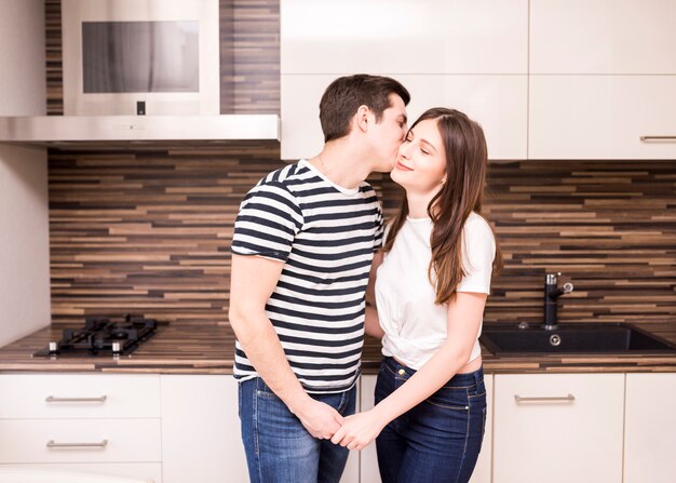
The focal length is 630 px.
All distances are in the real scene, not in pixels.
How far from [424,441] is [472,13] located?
1416 millimetres

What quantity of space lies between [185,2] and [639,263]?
2.01 meters

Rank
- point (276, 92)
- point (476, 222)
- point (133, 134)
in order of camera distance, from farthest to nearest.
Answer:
1. point (276, 92)
2. point (133, 134)
3. point (476, 222)

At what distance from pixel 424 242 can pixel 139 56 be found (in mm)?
1310

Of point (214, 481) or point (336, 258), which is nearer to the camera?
point (336, 258)

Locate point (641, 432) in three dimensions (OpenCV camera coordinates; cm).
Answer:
(98, 62, 203)

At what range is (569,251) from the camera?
256cm

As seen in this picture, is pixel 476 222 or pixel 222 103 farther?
pixel 222 103

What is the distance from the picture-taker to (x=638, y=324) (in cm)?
254

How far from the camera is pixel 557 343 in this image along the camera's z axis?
244 centimetres

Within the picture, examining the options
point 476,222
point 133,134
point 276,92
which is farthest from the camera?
point 276,92

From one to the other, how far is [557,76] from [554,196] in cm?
57

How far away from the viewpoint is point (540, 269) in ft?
8.40

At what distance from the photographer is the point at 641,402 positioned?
6.61ft

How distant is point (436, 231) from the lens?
1432 millimetres

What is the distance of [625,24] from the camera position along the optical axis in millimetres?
2111

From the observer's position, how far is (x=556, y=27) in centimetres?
212

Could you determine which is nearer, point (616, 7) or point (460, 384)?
point (460, 384)

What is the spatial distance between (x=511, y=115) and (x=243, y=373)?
4.20 ft

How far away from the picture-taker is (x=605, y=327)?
98.7 inches

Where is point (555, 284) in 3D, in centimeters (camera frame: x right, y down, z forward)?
(85, 17, 245)

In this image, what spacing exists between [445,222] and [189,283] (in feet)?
4.63

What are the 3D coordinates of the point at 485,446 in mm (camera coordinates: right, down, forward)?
(473, 658, 2016)
